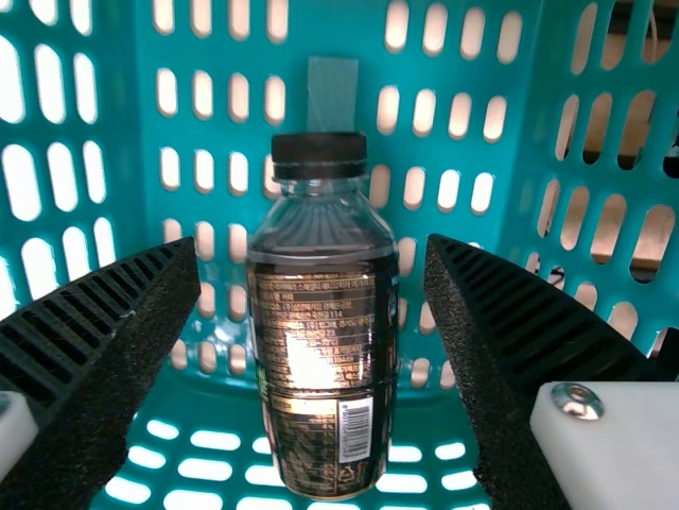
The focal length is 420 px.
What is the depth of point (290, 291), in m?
0.164
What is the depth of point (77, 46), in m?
0.170
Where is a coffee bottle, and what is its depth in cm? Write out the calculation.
Position in the image: (325, 341)
Endpoints: (249, 316), (395, 316)
Span in the image = 395 - 249 = 146 px
Real span ≈ 6.2 cm
Depth = focal length · real span / span in the image = 420 · 6.2 / 146 = 17.8 cm
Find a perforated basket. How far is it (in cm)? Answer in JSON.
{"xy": [445, 201], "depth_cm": 22.4}
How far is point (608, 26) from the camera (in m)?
0.156
